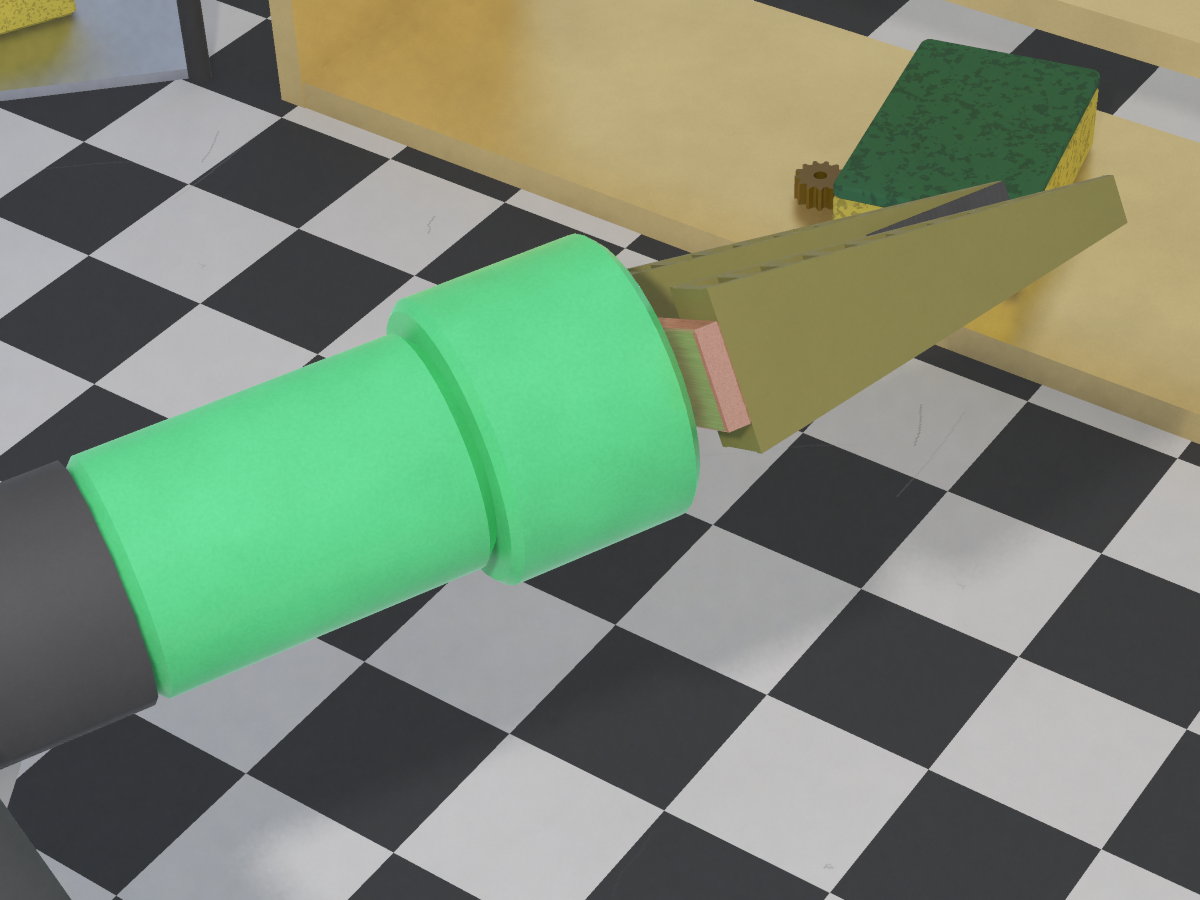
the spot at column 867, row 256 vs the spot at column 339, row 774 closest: The spot at column 867, row 256.
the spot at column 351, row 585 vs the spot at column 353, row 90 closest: The spot at column 351, row 585.
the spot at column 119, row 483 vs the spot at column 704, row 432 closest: The spot at column 119, row 483.
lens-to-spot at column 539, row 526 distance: 533 millimetres.
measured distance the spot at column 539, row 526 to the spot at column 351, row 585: 40 millimetres.
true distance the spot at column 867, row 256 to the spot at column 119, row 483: 161 millimetres.
